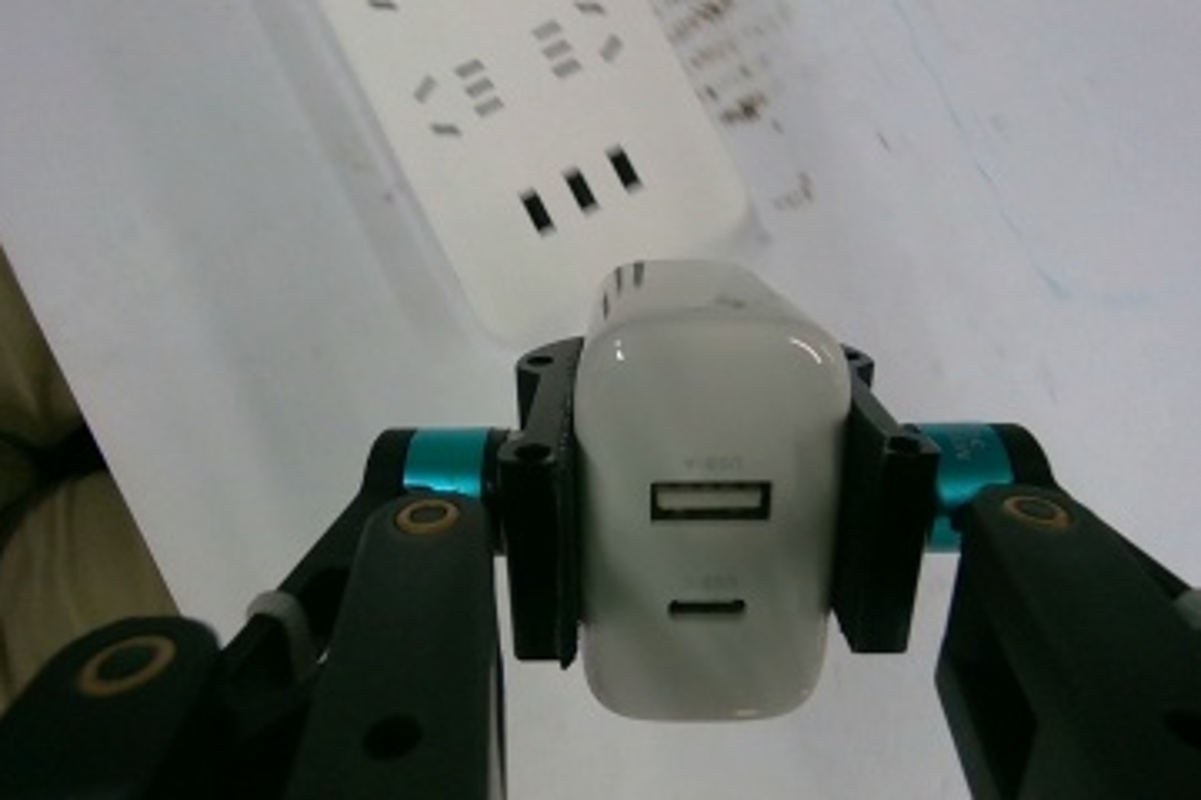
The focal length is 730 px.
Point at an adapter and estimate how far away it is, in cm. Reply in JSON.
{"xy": [712, 391], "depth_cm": 8.5}
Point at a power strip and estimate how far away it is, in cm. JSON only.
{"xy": [572, 175], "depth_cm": 20.8}
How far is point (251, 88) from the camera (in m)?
0.24
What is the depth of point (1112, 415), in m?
0.24
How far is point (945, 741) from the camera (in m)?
0.23
